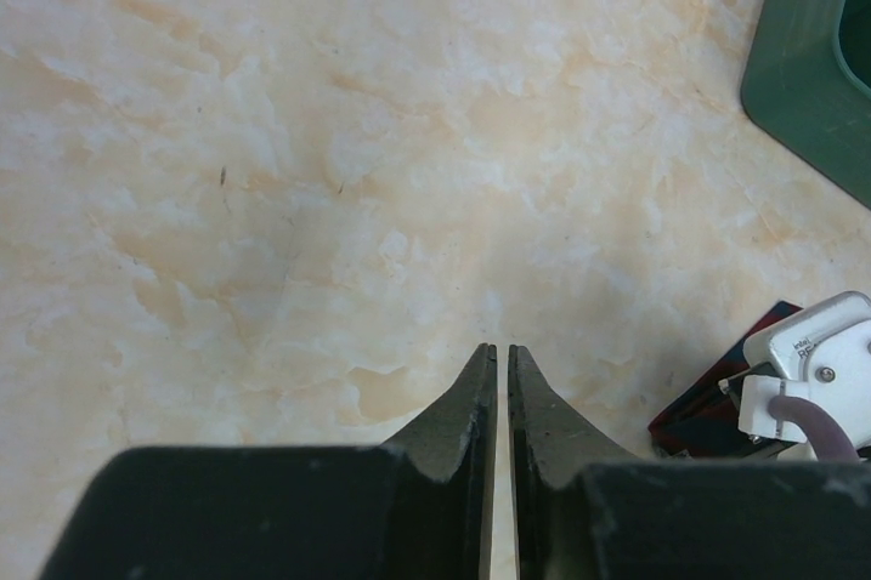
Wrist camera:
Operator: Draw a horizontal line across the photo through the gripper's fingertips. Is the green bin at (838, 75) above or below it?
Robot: Above.
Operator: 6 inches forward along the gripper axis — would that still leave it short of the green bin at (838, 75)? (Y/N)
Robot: Y.
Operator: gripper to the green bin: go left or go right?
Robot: Right.
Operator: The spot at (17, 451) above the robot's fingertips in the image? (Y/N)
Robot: N.
